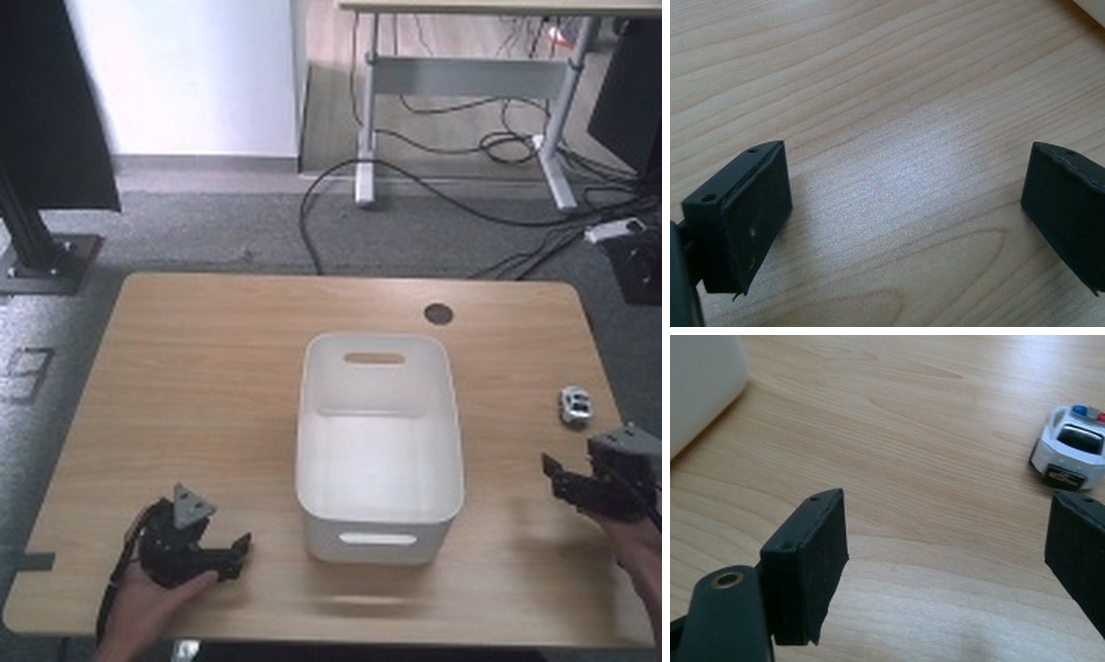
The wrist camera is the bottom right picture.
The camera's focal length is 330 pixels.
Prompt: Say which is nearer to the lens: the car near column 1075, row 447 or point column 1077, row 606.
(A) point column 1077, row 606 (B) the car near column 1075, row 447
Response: A

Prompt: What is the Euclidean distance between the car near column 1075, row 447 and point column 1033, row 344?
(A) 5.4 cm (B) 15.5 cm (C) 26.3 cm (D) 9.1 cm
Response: B

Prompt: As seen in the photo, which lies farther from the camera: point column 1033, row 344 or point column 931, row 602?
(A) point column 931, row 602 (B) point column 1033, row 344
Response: B

